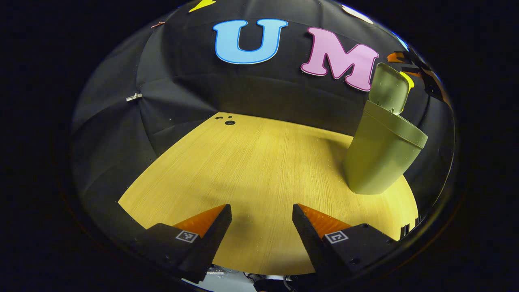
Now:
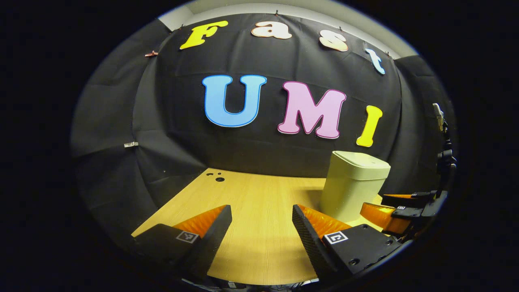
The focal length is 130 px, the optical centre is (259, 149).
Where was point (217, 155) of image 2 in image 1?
[228, 98]
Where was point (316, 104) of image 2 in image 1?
[346, 52]
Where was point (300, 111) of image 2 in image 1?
[328, 55]
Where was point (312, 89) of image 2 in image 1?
[341, 38]
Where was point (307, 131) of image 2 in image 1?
[335, 76]
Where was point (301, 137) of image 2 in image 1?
[328, 82]
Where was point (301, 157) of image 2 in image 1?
[325, 106]
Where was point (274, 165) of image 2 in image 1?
[294, 112]
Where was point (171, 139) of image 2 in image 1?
[178, 85]
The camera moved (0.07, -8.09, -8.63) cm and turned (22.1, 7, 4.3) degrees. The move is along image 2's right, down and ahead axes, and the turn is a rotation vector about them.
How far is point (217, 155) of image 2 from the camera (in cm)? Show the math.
In image 1: (228, 98)
Lens distortion: too large to triangulate
Depth by eye ≈ 75.0 cm
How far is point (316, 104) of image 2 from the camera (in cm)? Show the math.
In image 1: (346, 52)
Lens distortion: too large to triangulate
Depth by eye ≈ 58.3 cm
